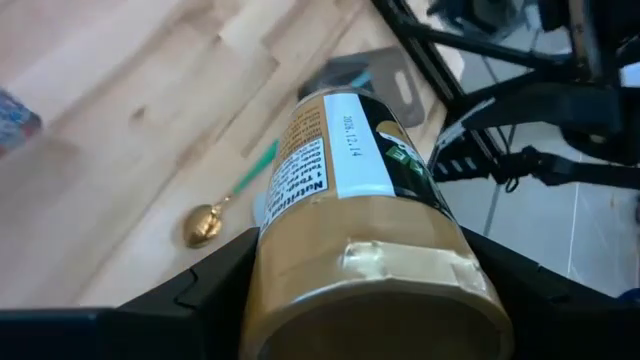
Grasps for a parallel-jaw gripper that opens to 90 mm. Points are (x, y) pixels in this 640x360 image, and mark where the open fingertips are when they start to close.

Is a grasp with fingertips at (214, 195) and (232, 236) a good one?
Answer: No

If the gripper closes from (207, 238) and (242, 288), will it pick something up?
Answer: No

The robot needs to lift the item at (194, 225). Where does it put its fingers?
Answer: [[181, 201], [218, 252]]

